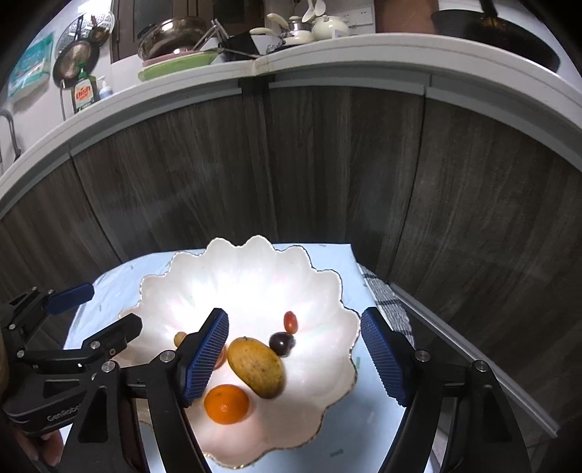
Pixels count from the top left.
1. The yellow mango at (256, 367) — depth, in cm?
The depth is 20.2 cm.
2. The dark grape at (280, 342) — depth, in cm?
The depth is 23.4 cm.
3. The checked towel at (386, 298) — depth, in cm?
The depth is 30.2 cm.
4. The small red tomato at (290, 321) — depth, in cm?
The depth is 26.4 cm.
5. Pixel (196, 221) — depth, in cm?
The depth is 51.2 cm.
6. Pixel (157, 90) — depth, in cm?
The depth is 27.9 cm.
